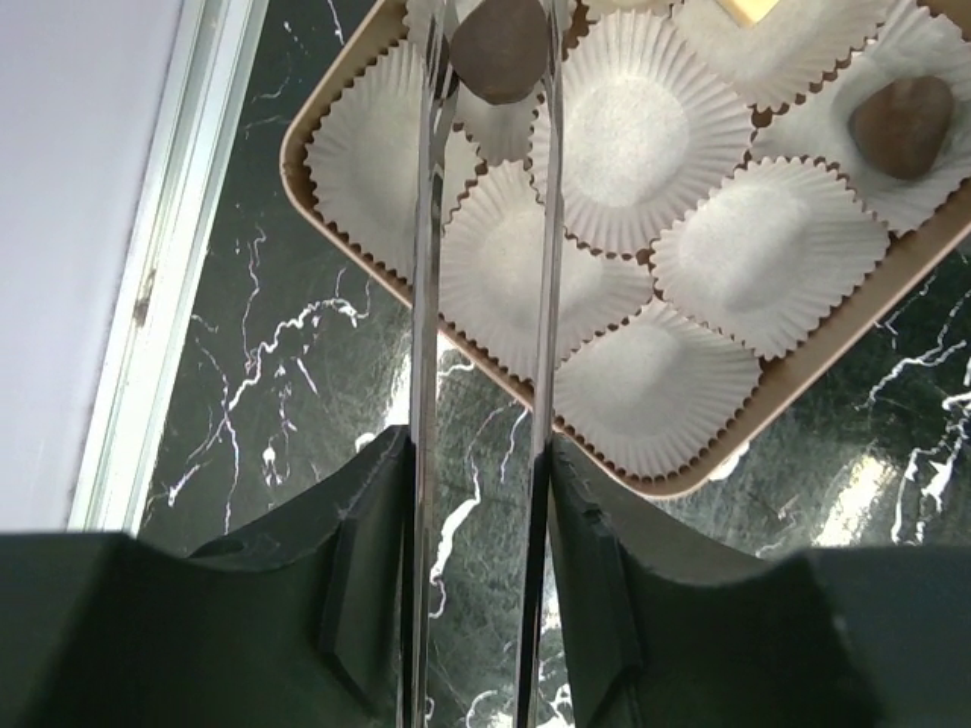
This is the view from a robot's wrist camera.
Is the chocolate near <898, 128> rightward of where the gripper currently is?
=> yes
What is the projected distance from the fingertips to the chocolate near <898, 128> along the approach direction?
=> 0.113 m
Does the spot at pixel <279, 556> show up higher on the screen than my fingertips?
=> no
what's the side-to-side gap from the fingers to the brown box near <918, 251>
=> right: 0.143 m
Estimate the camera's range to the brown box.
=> 0.192 m
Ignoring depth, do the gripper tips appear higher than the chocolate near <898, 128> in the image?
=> no
